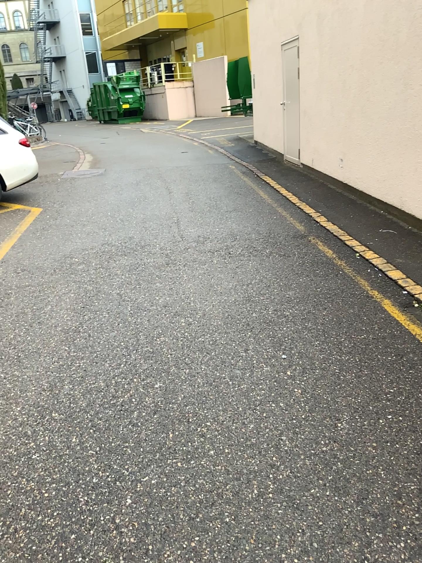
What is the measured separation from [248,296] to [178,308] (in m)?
0.56

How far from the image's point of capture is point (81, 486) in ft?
6.53

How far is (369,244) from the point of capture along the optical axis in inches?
180

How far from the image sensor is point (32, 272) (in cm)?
427

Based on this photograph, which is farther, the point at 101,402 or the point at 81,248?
the point at 81,248

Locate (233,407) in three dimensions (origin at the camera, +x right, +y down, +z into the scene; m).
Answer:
(0.12, 0.68, 2.43)

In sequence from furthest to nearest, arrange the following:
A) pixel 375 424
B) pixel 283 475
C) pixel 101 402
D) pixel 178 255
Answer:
1. pixel 178 255
2. pixel 101 402
3. pixel 375 424
4. pixel 283 475

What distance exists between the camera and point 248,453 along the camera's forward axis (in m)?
2.12

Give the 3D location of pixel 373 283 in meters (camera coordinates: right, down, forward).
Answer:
(1.32, 0.07, 3.78)

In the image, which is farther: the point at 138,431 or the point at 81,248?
the point at 81,248

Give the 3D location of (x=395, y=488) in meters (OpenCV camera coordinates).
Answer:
(0.75, 0.87, 1.90)

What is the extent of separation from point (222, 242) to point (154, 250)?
71 centimetres

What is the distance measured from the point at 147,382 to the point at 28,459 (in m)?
0.74

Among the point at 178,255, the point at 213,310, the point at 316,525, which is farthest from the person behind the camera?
the point at 178,255

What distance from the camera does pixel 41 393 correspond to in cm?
262

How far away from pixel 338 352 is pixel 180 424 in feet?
3.68

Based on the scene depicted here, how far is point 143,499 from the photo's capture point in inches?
75.1

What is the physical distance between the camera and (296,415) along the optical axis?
7.69 feet

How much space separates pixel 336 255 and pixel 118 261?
2056mm

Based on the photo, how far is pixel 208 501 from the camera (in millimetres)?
1879

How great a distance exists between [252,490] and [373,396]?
2.95 ft

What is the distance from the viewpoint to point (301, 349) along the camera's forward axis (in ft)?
9.60

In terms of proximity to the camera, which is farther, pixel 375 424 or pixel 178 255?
pixel 178 255
